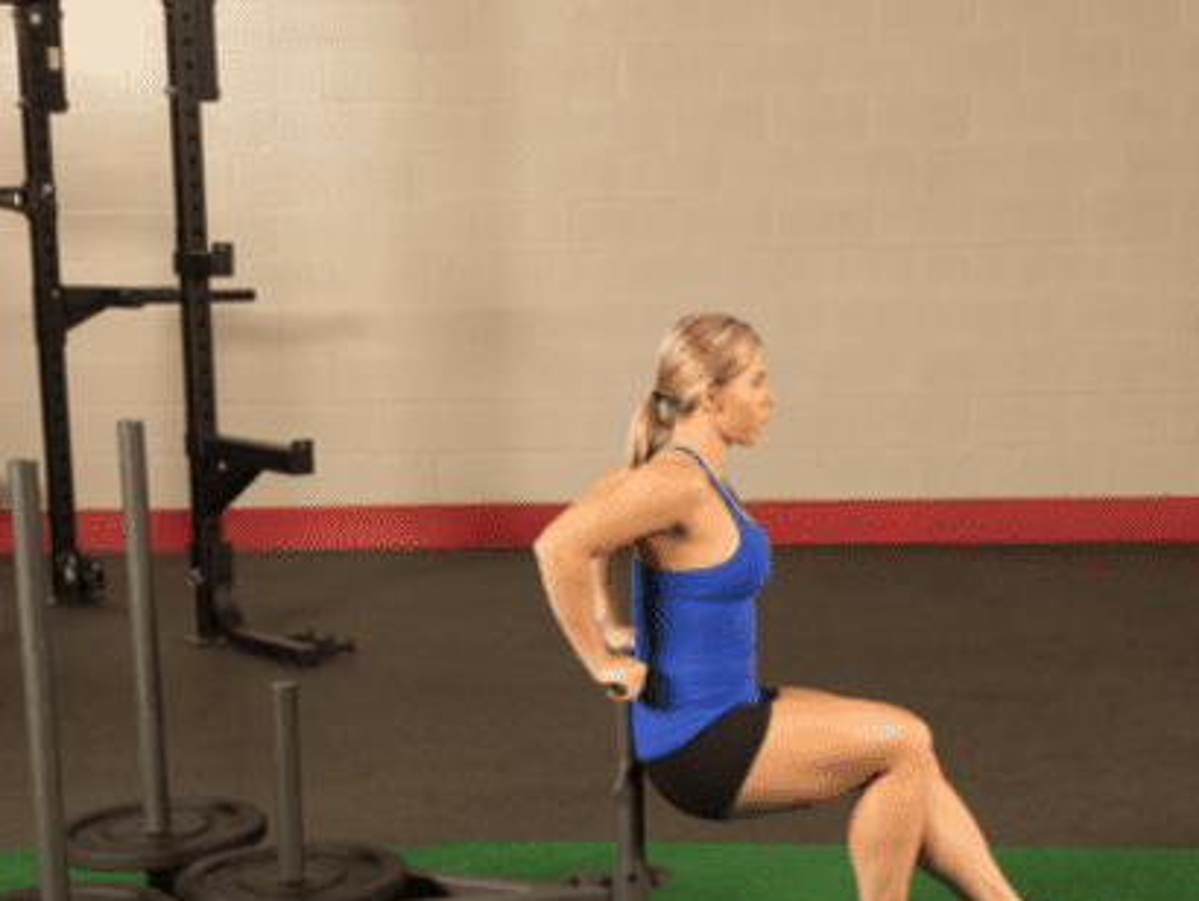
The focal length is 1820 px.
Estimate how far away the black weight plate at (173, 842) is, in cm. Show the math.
Opposite edges: (66, 845), (267, 828)
Real size ≈ 31.7 cm
Apparent size = √((267 - 66)² + (845 - 828)²) = 202 px
Depth = focal length × real size / apparent size = 1820 × 31.7 / 202 = 285.6 cm
